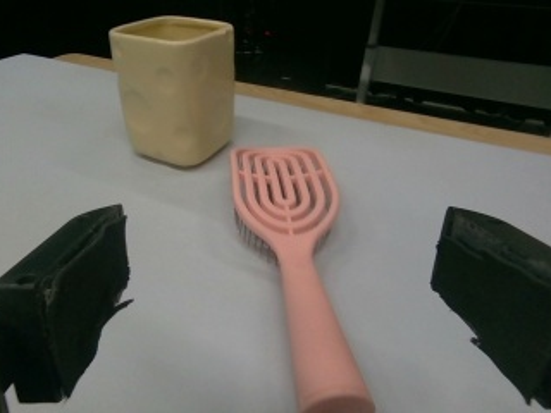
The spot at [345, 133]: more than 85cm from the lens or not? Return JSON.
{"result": false}
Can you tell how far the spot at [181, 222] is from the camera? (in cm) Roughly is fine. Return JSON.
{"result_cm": 28}
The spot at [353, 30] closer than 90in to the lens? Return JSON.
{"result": true}
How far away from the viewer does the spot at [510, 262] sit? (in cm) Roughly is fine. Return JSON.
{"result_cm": 8}
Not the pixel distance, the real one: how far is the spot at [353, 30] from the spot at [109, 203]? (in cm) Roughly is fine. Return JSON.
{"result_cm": 160}
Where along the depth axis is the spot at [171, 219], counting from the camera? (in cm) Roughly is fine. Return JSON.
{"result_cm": 28}
